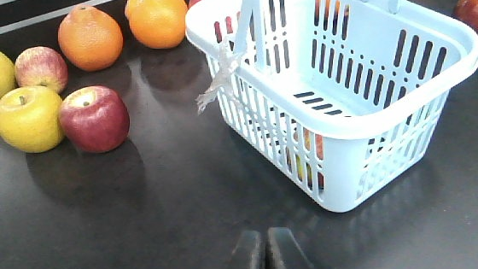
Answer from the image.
Input: Where in 3D space is the red apple, relative to the camera? Use the camera axes x right, y down, z forward and give the answer in metres.
Output: (-0.199, -0.046, 0.500)
